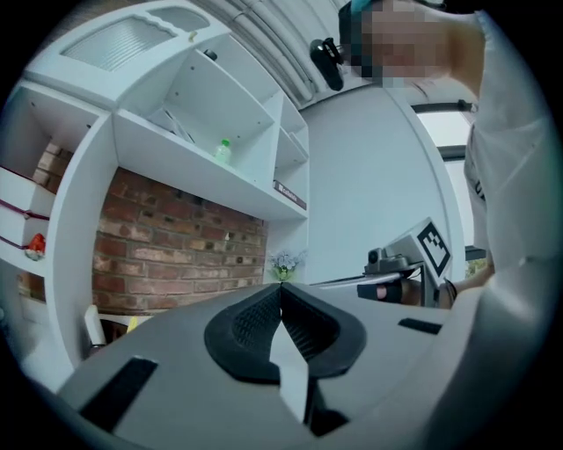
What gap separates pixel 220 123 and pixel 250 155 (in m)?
0.21

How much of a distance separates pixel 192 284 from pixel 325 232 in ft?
2.72

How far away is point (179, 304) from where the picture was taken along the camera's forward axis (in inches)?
14.95

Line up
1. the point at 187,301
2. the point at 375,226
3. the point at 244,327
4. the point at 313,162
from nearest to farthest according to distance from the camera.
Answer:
the point at 244,327, the point at 187,301, the point at 375,226, the point at 313,162

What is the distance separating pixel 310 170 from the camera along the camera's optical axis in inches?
42.72

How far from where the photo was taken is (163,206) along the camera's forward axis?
1.263 feet

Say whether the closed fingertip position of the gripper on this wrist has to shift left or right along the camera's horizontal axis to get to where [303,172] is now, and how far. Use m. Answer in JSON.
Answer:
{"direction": "right", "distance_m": 0.121}

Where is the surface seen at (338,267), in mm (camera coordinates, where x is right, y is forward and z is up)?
(384, 792, -315)

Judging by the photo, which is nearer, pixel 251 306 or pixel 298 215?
pixel 251 306

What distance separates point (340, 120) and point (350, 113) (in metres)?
0.13

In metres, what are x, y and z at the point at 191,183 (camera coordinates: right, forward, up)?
(-0.258, 0.342, 0.106)

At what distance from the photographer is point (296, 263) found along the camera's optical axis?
0.53 meters

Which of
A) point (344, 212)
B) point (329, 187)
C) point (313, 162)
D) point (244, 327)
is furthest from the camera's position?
point (313, 162)

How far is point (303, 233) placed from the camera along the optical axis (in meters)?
0.60

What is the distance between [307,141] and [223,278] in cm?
89.1

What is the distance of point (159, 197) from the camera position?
1.228ft

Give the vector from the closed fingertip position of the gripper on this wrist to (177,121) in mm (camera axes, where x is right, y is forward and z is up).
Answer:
(-209, 77, 247)

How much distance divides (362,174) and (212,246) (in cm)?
104.0

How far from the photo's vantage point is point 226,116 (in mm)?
433

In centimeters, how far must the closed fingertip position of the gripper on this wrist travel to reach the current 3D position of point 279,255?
43.5

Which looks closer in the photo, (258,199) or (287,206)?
(258,199)

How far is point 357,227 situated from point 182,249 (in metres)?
0.95

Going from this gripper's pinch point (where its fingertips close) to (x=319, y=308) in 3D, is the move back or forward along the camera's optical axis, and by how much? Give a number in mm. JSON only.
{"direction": "back", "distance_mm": 45}

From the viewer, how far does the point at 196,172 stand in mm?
289

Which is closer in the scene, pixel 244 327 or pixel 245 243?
pixel 244 327

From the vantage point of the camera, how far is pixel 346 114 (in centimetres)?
101.5

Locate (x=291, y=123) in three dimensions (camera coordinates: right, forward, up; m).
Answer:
(0.081, 0.751, 0.625)
